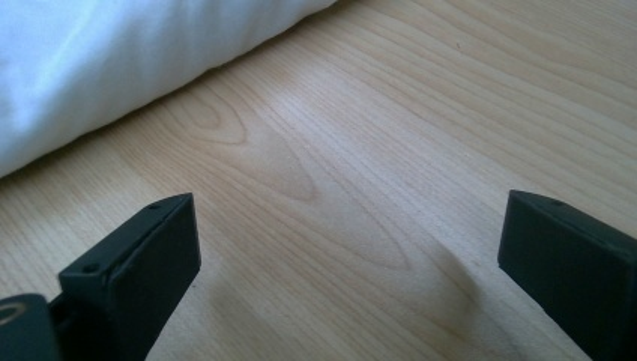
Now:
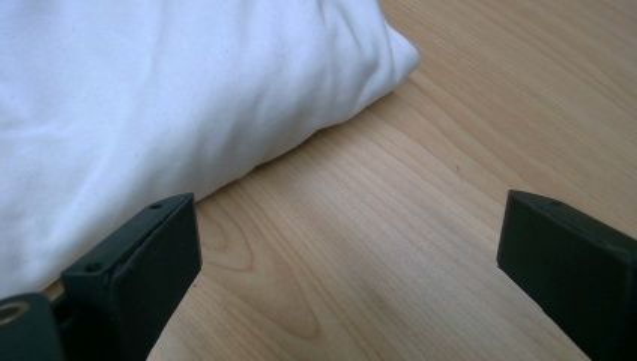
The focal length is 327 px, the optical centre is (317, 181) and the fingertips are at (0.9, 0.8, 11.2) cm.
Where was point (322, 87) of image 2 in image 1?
out of view
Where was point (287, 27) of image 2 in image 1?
out of view
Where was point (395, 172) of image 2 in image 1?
[391, 52]
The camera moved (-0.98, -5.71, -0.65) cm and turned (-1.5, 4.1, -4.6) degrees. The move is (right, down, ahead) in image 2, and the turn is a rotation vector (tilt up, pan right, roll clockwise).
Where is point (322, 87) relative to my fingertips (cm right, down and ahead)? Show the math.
Match in image 1: out of view, so can't triangulate
Depth ≈ 13.1 cm
Right of the camera = (x - centre x) × depth / focal length = (322 - 317) × 13.1 / 327 = 0.2 cm
Down from the camera = (y - centre y) × depth / focal length = (87 - 181) × 13.1 / 327 = -3.8 cm
From the fingertips = (right, down, depth) - fingertips = (0.2, -3.8, 13.1) - (0.9, 0.8, 11.2) = (-0.7, -4.6, 1.9) cm
Would the fingertips close on that exact spot? no
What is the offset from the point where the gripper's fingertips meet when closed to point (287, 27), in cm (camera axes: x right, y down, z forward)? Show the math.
Match in image 1: out of view, so can't triangulate
Depth ≈ 12.5 cm
Right of the camera = (x - centre x) × depth / focal length = (287 - 317) × 12.5 / 327 = -1.1 cm
Down from the camera = (y - centre y) × depth / focal length = (27 - 181) × 12.5 / 327 = -5.9 cm
From the fingertips = (right, down, depth) - fingertips = (-1.1, -5.9, 12.5) - (0.9, 0.8, 11.2) = (-2.0, -6.7, 1.3) cm
Would the fingertips close on that exact spot? no
